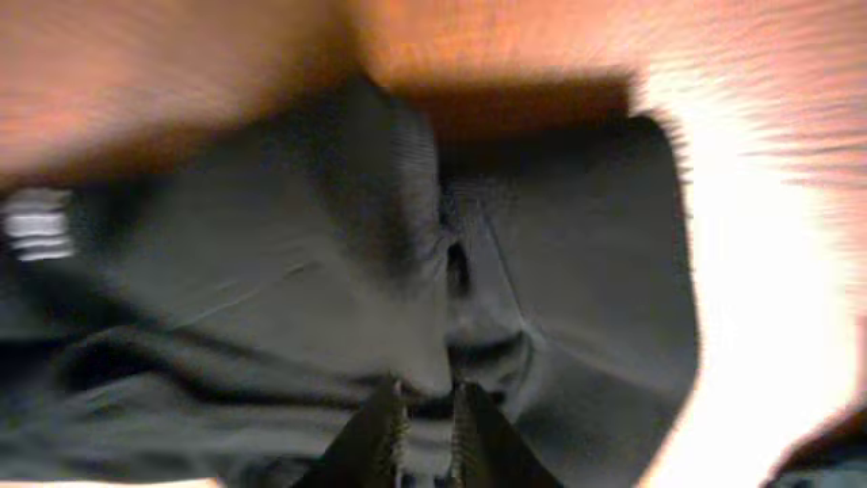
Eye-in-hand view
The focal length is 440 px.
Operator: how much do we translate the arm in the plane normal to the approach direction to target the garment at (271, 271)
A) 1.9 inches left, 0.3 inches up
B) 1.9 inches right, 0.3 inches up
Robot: A
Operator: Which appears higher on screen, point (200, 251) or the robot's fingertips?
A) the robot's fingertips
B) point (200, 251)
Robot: B
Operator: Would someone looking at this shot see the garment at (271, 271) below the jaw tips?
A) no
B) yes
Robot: A
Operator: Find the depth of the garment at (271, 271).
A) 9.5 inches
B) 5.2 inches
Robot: B
